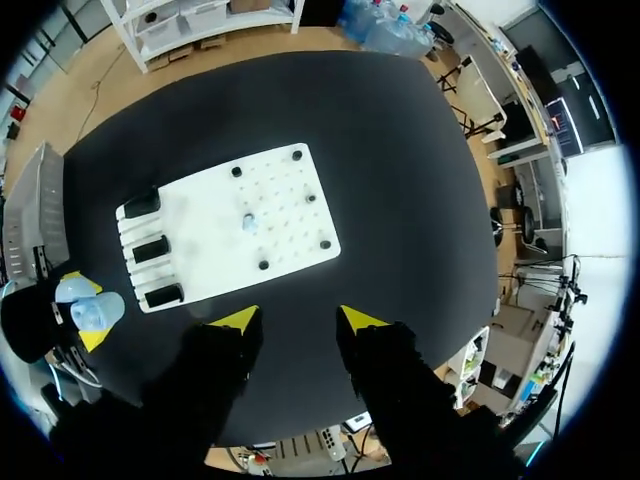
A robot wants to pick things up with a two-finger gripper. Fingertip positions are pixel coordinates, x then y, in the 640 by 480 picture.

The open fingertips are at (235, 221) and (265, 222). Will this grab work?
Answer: Yes

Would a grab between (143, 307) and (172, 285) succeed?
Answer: No

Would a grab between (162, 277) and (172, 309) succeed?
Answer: Yes

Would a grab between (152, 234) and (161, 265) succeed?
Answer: Yes

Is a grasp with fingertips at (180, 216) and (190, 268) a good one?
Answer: No

